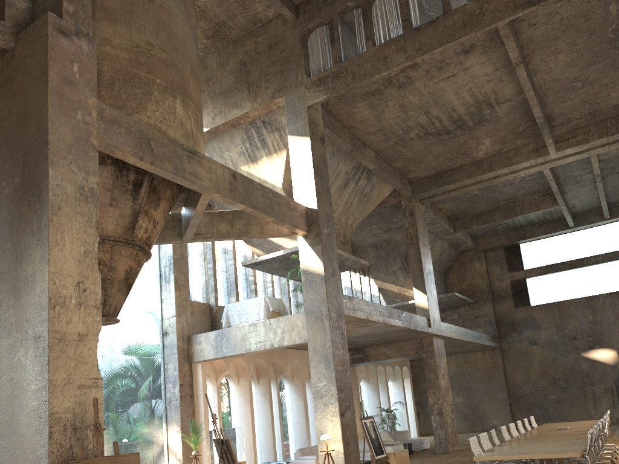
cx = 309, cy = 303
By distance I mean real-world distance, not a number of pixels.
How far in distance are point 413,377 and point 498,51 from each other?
714 inches

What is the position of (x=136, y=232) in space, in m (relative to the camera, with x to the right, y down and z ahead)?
(-2.99, -1.24, 9.17)

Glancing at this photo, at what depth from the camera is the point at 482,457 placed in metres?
8.77

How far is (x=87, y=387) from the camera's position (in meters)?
5.54

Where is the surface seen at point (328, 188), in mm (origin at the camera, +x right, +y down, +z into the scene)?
(455, -2764, 12695)

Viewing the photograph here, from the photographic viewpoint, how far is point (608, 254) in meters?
23.7

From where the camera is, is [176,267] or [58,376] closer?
[58,376]

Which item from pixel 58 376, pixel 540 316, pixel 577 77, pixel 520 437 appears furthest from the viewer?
pixel 540 316

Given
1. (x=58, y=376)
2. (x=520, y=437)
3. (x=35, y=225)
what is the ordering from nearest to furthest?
1. (x=58, y=376)
2. (x=35, y=225)
3. (x=520, y=437)

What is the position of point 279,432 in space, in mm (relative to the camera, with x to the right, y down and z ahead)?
(-962, 4154, 17085)

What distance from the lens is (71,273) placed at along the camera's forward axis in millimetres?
5623

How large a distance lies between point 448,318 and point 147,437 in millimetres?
33471

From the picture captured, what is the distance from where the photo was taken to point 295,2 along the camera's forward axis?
1300 cm

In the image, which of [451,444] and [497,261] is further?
[497,261]

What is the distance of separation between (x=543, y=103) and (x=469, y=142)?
7.84ft

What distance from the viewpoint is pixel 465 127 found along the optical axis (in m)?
15.4

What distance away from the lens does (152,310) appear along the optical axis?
59217 millimetres

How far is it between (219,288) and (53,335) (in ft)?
100

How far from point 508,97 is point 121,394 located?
4679 centimetres

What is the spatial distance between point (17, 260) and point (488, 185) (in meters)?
16.2

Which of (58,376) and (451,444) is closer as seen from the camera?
(58,376)

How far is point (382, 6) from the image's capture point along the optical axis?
12.1m

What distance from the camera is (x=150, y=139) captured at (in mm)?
8260
